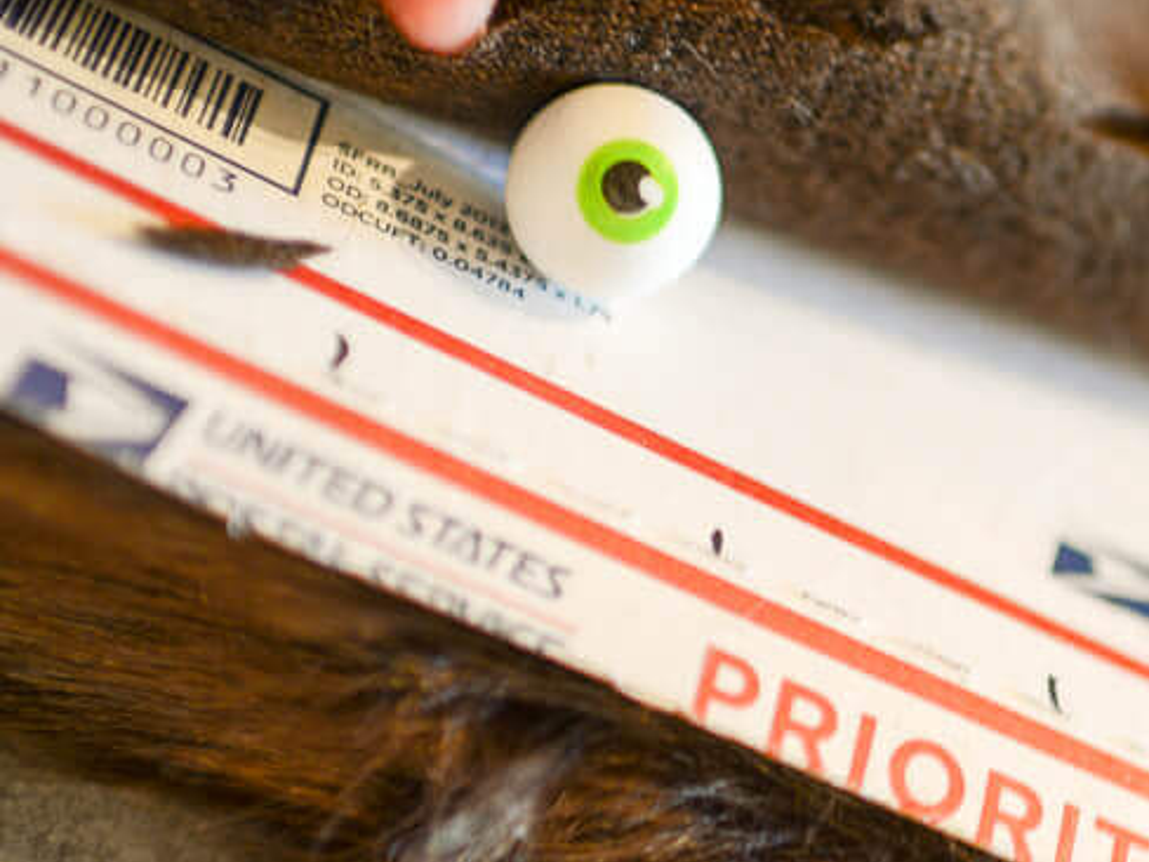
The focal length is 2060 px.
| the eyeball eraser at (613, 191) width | 1 inch |
